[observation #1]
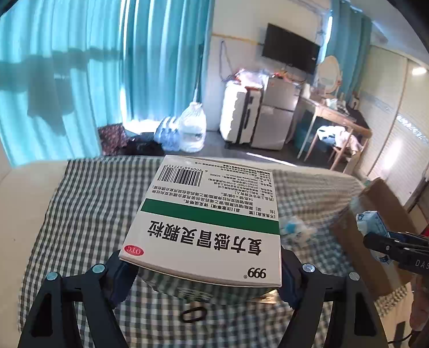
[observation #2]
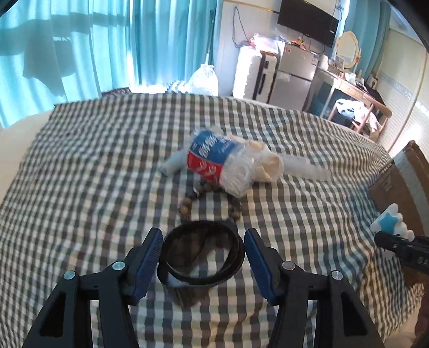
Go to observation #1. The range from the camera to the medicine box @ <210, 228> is 8.1 centimetres.
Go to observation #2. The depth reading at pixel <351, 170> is 31.1 centimetres.
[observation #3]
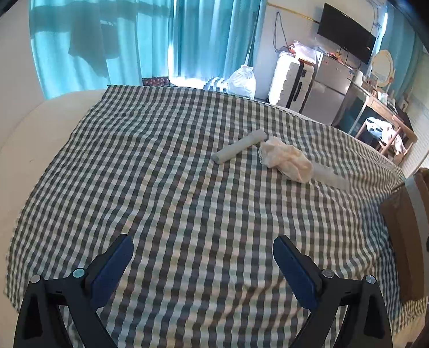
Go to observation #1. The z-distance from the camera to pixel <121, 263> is 7.0 centimetres.
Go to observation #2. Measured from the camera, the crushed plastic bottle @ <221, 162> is 19.7 centimetres away.
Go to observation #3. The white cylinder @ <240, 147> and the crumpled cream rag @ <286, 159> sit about 8.7 centimetres from each other.
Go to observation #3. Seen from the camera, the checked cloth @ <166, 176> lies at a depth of 26.8 centimetres.
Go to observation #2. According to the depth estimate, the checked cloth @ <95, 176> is 21.6 centimetres from the camera.
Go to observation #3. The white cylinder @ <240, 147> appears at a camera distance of 32.0 centimetres.
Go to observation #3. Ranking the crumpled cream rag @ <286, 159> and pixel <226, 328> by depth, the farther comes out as the crumpled cream rag @ <286, 159>.
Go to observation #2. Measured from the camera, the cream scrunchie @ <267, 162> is 23.4 centimetres away.
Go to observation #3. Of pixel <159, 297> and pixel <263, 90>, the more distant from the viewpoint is pixel <263, 90>.
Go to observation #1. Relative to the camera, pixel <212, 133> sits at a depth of 203.7 centimetres.
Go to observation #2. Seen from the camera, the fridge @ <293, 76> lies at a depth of 136.6 centimetres.
